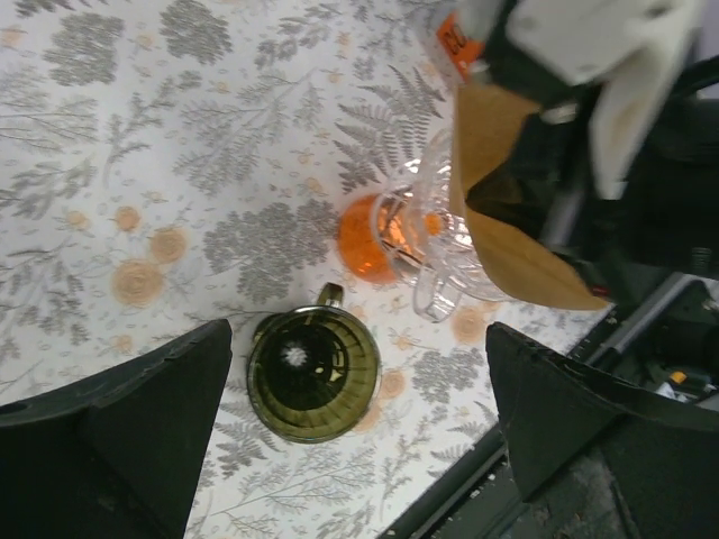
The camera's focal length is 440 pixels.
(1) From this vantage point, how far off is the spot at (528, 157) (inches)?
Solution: 5.3 in.
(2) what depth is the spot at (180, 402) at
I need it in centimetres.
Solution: 10.7 cm.
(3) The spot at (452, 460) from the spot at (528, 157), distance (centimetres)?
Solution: 40.8 cm.
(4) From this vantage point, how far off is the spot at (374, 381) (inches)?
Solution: 13.9 in.
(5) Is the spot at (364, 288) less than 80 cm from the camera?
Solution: Yes.
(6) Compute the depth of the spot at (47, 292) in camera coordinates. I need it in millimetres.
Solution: 351 mm.
